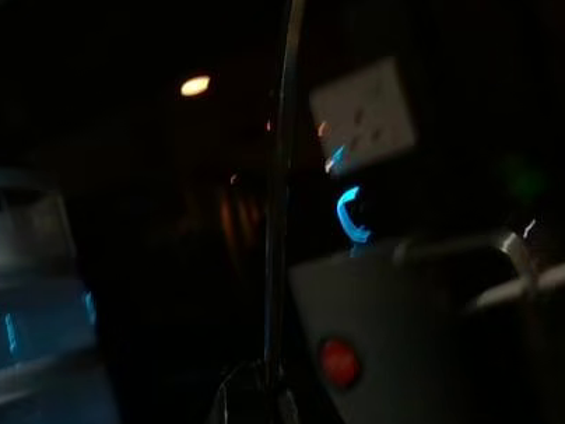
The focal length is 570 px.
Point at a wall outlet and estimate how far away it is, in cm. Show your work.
Pixel: (364, 112)
Opposite edges: (317, 130), (407, 103)
Size in pixels = sqrt((407 - 317)**2 + (130 - 103)**2) = 94 px
Actual size ~ 8.1 cm
Distance from the camera = focal length * actual size / size in pixels = 570 * 8.1 / 94 = 49.1 cm
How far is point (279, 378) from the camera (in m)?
0.091
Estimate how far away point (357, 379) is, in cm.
40.3
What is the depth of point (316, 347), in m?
0.418
